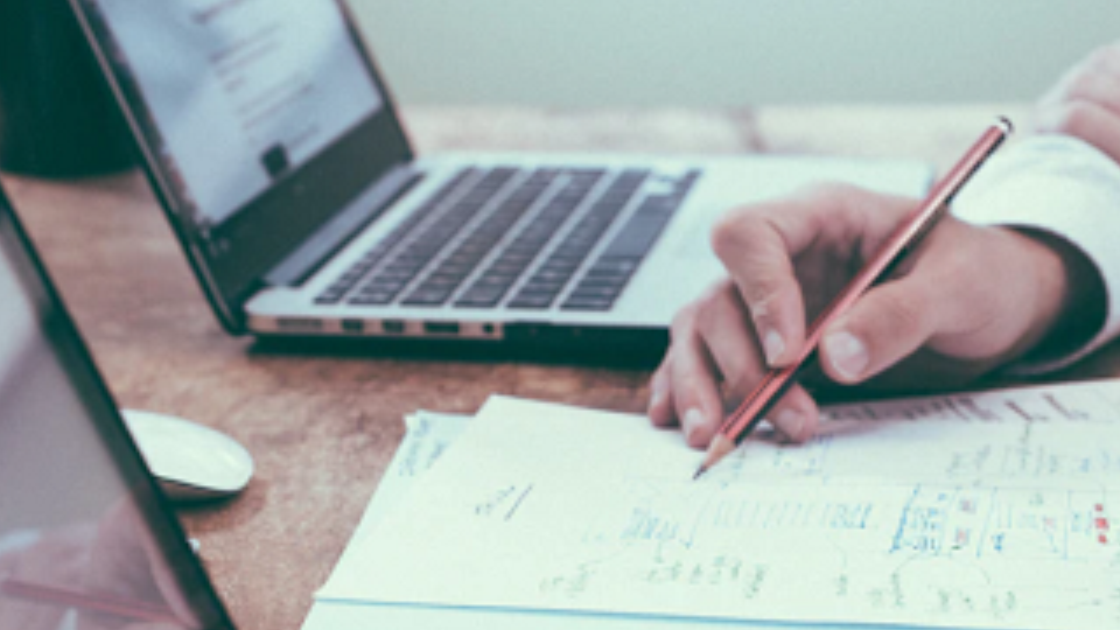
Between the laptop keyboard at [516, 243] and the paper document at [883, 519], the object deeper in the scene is the laptop keyboard.
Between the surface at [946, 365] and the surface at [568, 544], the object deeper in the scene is the surface at [946, 365].
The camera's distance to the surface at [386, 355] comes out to 66.7 cm.
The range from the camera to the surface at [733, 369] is 59.1 cm.
